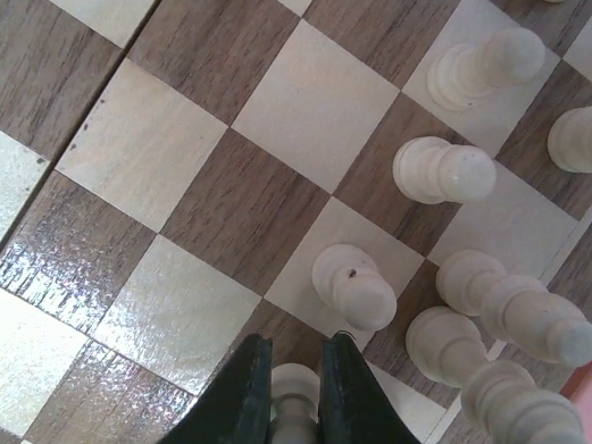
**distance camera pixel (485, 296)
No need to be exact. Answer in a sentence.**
From the viewpoint of this photo, pixel (485, 296) is 4 inches away.

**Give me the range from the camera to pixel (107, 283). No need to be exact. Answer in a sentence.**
In camera coordinates, pixel (107, 283) has a depth of 4 inches.

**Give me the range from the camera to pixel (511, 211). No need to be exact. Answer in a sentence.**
The distance from the camera to pixel (511, 211) comes out to 5 inches.

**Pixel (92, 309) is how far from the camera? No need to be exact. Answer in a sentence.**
Pixel (92, 309) is at a depth of 4 inches.

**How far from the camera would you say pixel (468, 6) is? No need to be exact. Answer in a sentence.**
The estimated depth of pixel (468, 6) from the camera is 4 inches.

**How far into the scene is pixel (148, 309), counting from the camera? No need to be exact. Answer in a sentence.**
In this image, the depth of pixel (148, 309) is roughly 4 inches.

